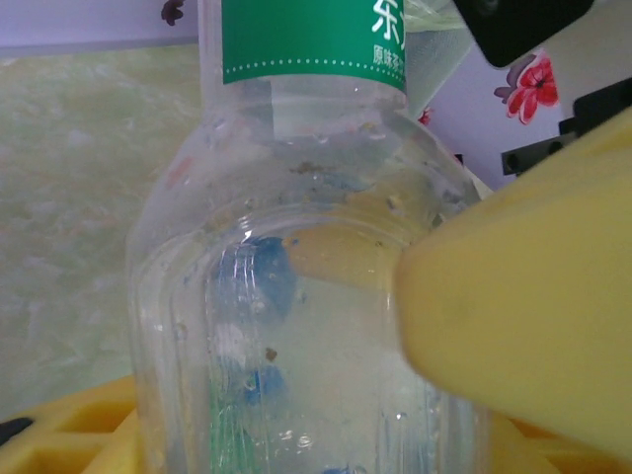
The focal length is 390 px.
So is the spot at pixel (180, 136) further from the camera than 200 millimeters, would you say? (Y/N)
Y
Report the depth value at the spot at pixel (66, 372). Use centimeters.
approximately 23.6 centimeters
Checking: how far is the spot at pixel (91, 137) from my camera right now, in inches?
approximately 13.7 inches
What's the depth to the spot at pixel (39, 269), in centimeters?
approximately 26.6 centimeters
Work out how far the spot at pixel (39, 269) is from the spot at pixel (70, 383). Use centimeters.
approximately 8.5 centimeters
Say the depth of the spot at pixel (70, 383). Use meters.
approximately 0.234 meters
